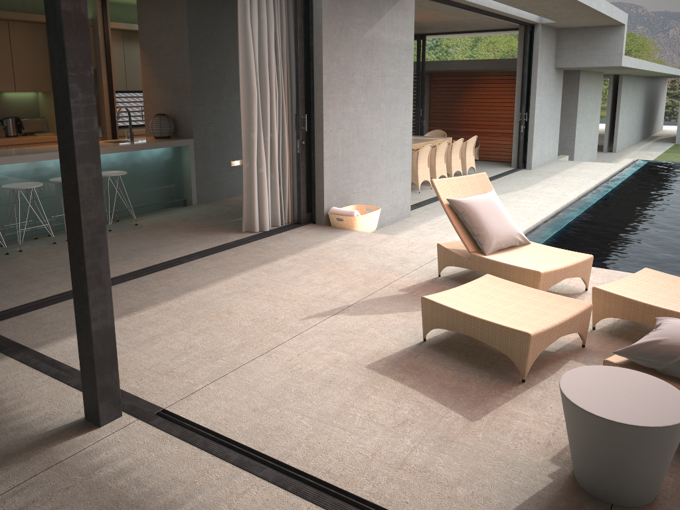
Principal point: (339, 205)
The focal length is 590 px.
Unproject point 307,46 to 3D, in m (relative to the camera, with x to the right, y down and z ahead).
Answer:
(-0.37, -1.79, 6.63)

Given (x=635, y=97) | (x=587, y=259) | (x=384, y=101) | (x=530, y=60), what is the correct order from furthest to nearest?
(x=635, y=97)
(x=530, y=60)
(x=384, y=101)
(x=587, y=259)

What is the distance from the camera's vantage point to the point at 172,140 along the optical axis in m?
7.67

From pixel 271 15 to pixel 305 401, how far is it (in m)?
4.49

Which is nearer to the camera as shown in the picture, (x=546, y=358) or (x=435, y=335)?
(x=546, y=358)

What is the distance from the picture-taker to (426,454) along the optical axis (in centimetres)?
258

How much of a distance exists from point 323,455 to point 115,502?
2.80ft

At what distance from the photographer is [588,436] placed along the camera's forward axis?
7.33 feet

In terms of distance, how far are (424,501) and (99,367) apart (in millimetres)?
1561

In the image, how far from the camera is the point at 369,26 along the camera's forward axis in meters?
7.24

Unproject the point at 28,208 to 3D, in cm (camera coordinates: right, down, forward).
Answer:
(-310, 3, 585)

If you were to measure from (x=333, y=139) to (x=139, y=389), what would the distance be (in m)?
4.22

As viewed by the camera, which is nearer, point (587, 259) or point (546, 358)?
point (546, 358)

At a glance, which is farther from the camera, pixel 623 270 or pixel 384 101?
pixel 384 101

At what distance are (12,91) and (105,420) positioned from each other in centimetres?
724

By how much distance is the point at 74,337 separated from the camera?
3.81 metres

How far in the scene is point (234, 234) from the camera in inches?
253

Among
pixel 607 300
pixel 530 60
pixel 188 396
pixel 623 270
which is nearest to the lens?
pixel 188 396

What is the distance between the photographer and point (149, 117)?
8.34m

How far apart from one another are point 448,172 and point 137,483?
1000 centimetres

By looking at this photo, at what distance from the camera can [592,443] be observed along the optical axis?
7.32 ft

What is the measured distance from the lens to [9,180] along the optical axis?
6123 millimetres

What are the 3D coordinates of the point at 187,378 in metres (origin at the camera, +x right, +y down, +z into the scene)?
(-0.85, 0.96, 3.27)
